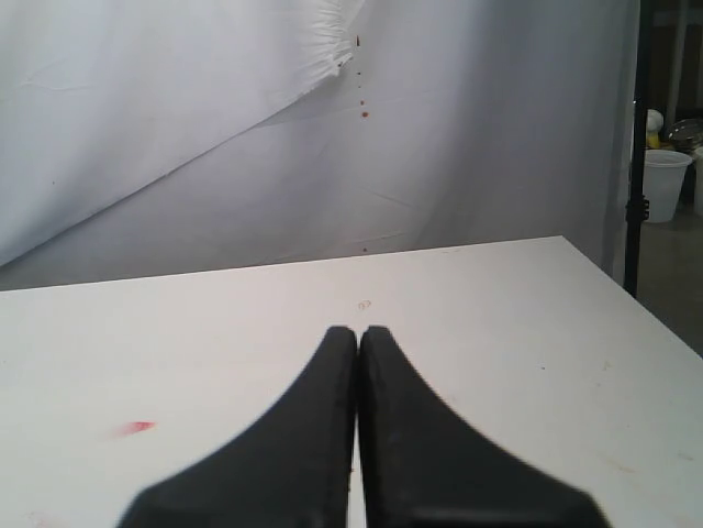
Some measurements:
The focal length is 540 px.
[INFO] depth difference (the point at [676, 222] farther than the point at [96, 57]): 66 inches
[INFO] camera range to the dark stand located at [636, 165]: 41 inches
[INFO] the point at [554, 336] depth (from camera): 21 inches
